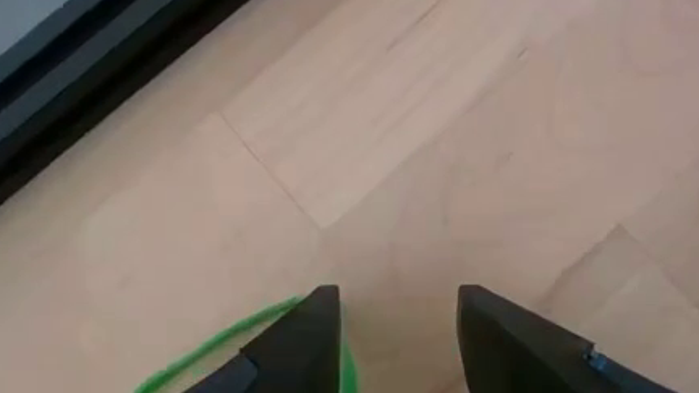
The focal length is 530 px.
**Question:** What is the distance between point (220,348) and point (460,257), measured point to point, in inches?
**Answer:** approximately 2.6in

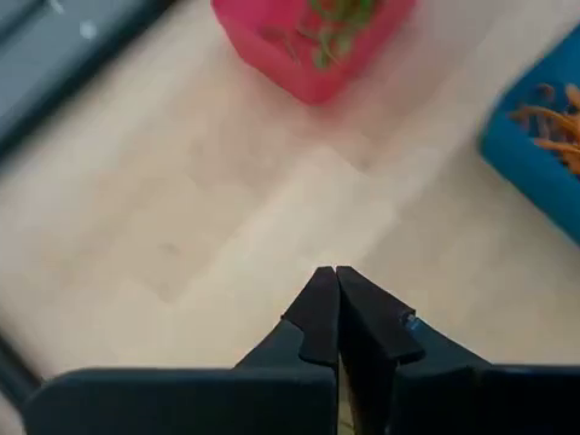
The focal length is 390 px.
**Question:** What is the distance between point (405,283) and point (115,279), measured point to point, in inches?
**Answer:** approximately 9.7in

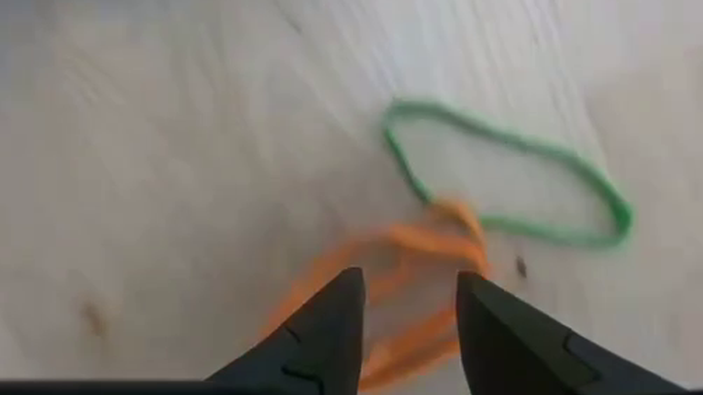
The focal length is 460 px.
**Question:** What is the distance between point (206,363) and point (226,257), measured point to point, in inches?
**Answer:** approximately 1.3in

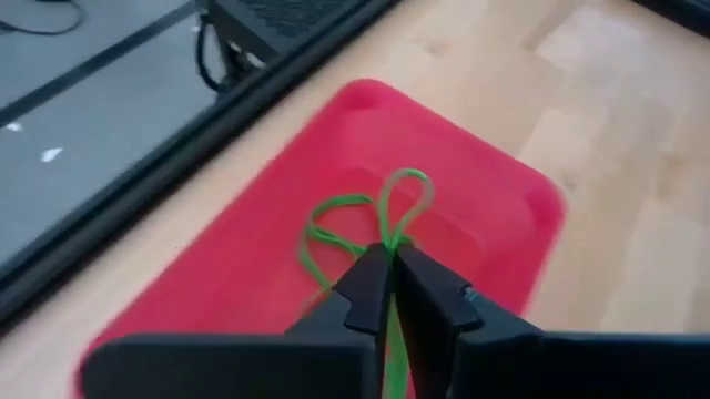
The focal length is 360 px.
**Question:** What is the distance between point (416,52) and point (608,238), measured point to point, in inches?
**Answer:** approximately 8.0in

